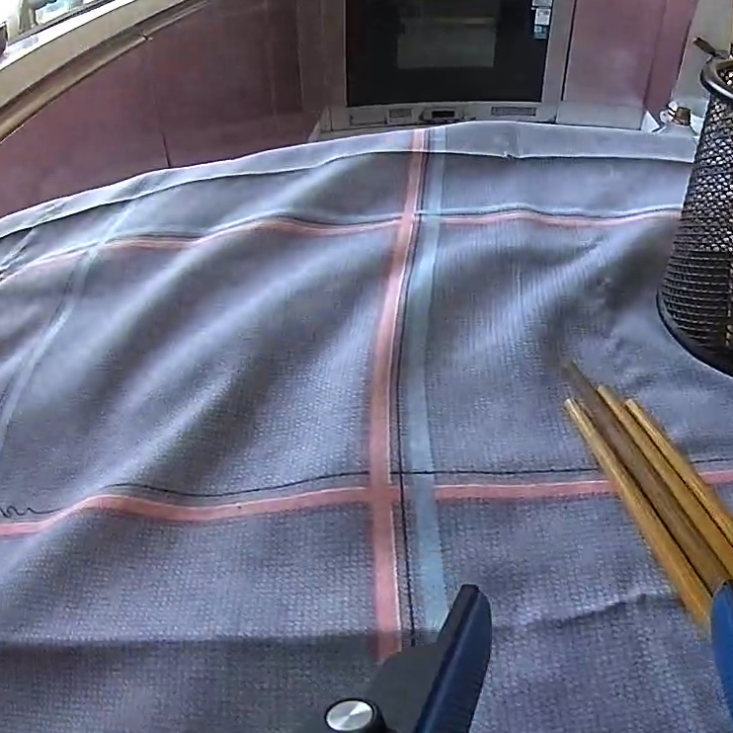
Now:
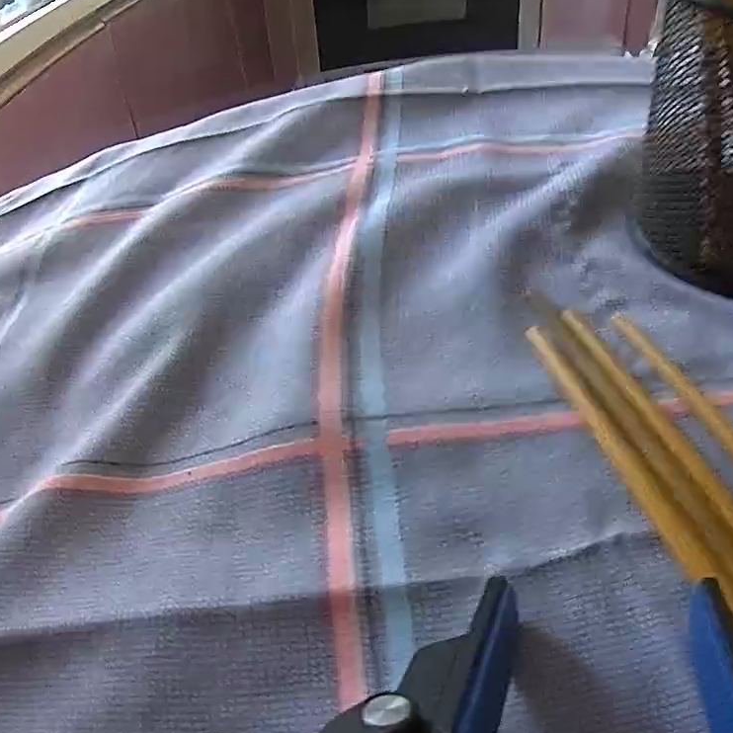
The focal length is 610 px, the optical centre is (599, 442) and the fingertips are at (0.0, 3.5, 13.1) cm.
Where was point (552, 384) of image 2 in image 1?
[585, 453]
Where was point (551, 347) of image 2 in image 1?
[585, 417]
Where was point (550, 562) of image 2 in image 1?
[580, 616]
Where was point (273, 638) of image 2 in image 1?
[320, 669]
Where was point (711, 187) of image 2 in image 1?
out of view
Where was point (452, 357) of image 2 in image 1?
[494, 420]
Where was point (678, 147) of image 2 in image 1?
[707, 236]
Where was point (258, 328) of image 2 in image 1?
[308, 374]
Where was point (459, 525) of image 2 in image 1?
[499, 577]
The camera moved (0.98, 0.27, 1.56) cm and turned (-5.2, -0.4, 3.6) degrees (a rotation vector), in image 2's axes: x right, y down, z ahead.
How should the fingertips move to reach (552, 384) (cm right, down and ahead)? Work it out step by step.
Same point in image 1: (585, 453)
Lens distortion: small
With the camera's turn undone = (585, 453) rotated by (5.2, 0.4, -3.6) degrees = (588, 398)
Disparity in x = 588 − 552 = 36 px
Pixels from centre = 588 − 599 = -11 px
Depth = (focal length × move right − pixels from centre × move ahead) / disparity = (610 × 0.98 − (-11) × 1.56) / 36 = (597.8 − (-17.16)) / 36 = 614.96 / 36 = 17.1 cm
Right of the camera = (x − centre x) × depth / focal length = (552 − 599) × 17.1 / 610 = -1.3 cm
Down from the camera = (y − centre y) × depth / focal length = (384 − 442) × 17.1 / 610 = -1.6 cm
Offset = (right, down, depth) − fingertips = (-1.3, -1.6, 17.1) − (0.0, 3.5, 13.1) = (-1.3, -5.1, 4.0) cm
Is that point where the fingertips would close? no
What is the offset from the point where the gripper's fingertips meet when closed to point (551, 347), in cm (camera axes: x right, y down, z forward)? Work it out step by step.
Same point in image 1: (585, 417)
Lens distortion: small
With the camera's turn undone = (585, 417) rotated by (5.2, 0.4, -3.6) degrees = (586, 362)
Disparity in x = 586 − 551 = 35 px
Pixels from centre = 586 − 599 = -13 px
Depth = (focal length × move right − pixels from centre × move ahead) / disparity = (610 × 0.98 − (-13) × 1.56) / 35 = (597.8 − (-20.28)) / 35 = 618.08 / 35 = 17.7 cm
Right of the camera = (x − centre x) × depth / focal length = (551 − 599) × 17.7 / 610 = -1.4 cm
Down from the camera = (y − centre y) × depth / focal length = (347 − 442) × 17.7 / 610 = -2.8 cm
Offset = (right, down, depth) − fingertips = (-1.4, -2.8, 17.7) − (0.0, 3.5, 13.1) = (-1.4, -6.3, 4.6) cm
Is that point where the fingertips would close? no
